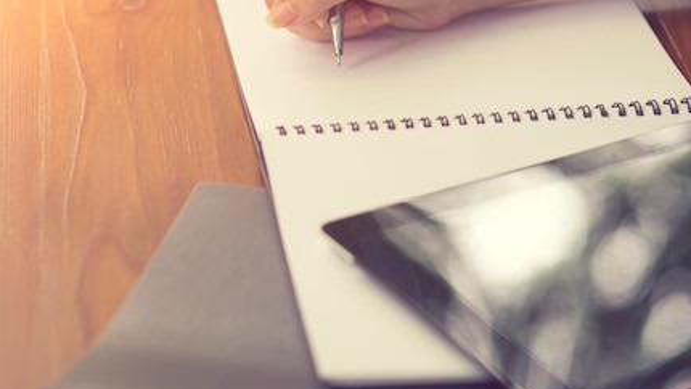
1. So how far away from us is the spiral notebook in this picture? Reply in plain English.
About 96.0 cm from the camera.
